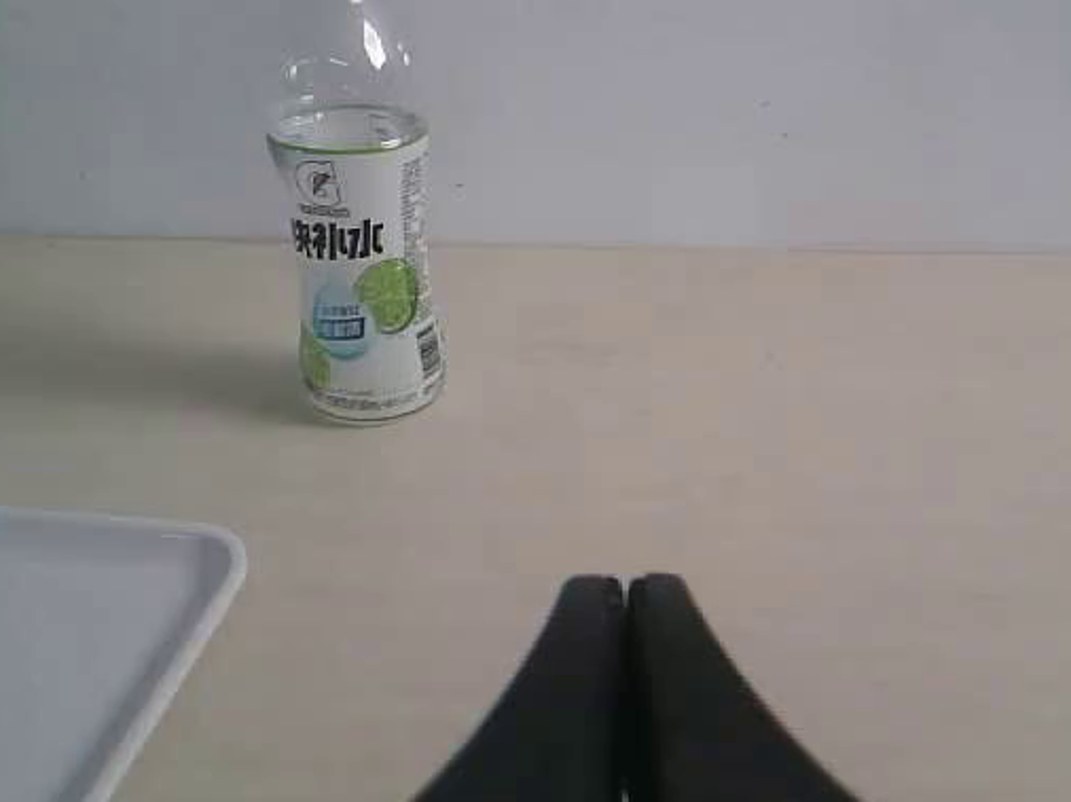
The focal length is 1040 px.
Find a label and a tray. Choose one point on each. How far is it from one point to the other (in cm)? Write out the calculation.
Label: at (371, 360), depth: about 49.9 cm
Tray: at (79, 616), depth: about 39.9 cm
Offset in the image plane: about 13.0 cm
Depth offset = 49.9 - 39.9 = 10.0 cm
Total distance = sqrt(offset in the image plane^2 + depth offset^2) = sqrt(13.0^2 + 10.0^2) = 16.4 cm
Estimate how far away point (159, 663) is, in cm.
37.7
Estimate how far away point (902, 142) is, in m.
0.678
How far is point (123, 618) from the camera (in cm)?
39.8
